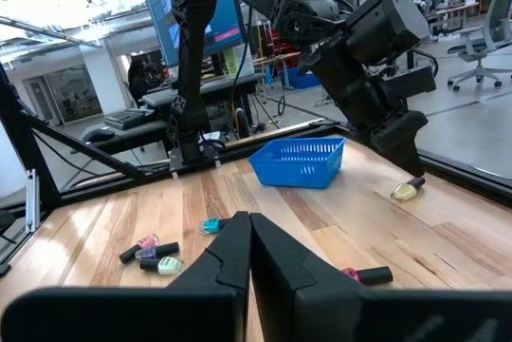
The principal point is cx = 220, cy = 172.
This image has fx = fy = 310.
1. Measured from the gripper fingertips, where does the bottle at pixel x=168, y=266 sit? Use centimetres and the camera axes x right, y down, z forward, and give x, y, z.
(-8.0, 10.5, 29.0)
